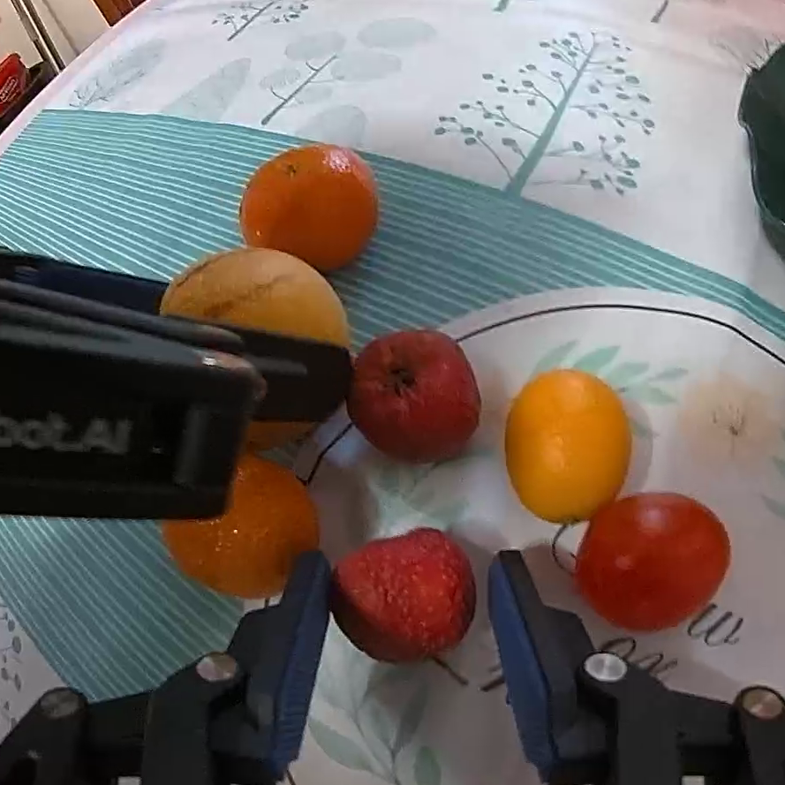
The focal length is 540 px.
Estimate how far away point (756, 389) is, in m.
0.134
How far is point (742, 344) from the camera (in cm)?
14.0
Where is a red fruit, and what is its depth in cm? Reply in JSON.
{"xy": [405, 594], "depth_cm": 10.6}
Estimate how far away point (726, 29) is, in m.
0.195
